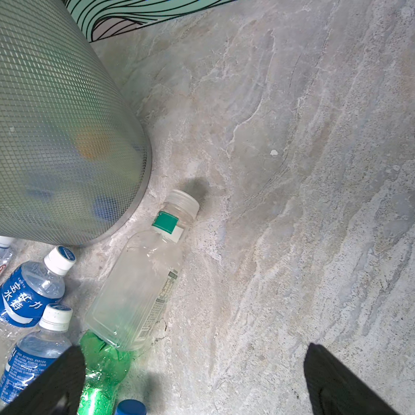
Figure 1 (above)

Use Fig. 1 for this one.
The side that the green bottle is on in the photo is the left.
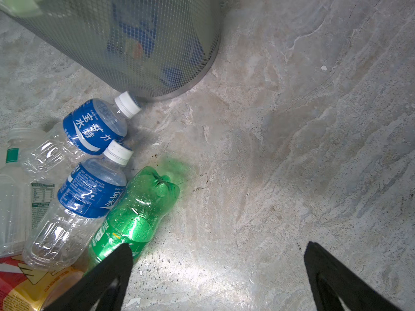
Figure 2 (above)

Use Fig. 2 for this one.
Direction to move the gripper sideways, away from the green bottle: right.
